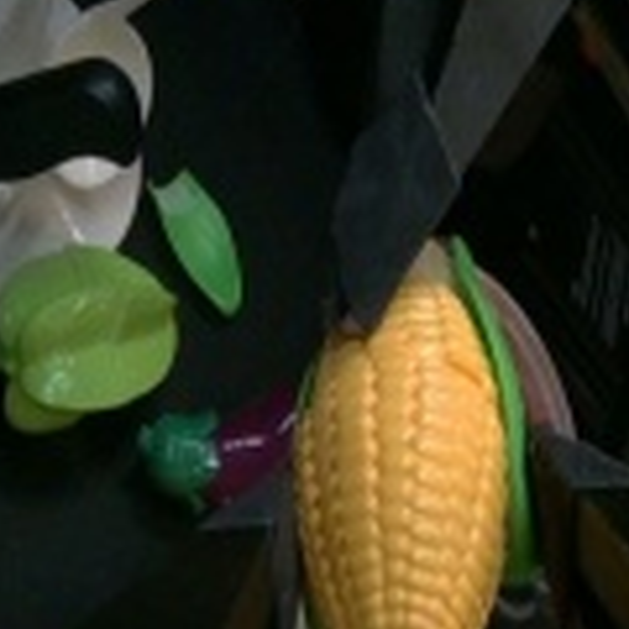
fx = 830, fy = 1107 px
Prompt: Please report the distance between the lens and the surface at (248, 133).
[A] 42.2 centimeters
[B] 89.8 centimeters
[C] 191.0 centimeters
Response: [A] 42.2 centimeters

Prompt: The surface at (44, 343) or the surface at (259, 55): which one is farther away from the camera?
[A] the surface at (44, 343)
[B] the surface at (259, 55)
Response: [B] the surface at (259, 55)

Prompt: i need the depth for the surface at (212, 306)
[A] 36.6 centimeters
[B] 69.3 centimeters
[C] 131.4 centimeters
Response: [A] 36.6 centimeters

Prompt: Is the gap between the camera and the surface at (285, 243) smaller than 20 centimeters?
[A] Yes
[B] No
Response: [B] No

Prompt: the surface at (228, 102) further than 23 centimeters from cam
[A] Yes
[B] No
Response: [A] Yes

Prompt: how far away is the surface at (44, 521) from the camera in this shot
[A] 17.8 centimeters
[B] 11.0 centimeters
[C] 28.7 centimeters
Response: [C] 28.7 centimeters

